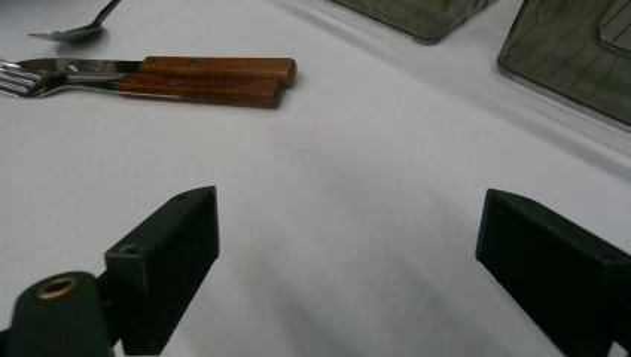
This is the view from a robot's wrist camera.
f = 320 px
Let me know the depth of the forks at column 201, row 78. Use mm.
around 187 millimeters

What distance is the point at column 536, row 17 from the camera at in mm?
around 155 millimeters

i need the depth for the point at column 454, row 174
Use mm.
around 147 millimeters

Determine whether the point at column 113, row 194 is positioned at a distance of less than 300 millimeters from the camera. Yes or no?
yes

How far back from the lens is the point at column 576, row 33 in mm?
around 146 millimeters

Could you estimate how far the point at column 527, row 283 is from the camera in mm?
around 74 millimeters

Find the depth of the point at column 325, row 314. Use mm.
around 115 millimeters

